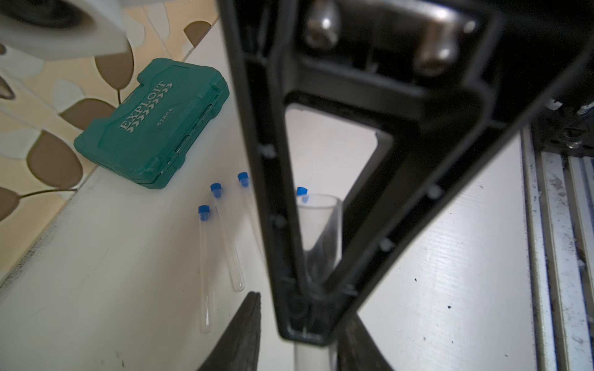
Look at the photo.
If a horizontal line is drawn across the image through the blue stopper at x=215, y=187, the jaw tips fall below it.
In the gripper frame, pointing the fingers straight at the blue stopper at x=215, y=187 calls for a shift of 13.0 centimeters to the left and 6.6 centimeters down.
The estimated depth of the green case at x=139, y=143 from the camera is 34.2 centimeters.
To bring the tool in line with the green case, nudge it left.
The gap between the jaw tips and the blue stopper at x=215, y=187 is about 27.7 centimeters.
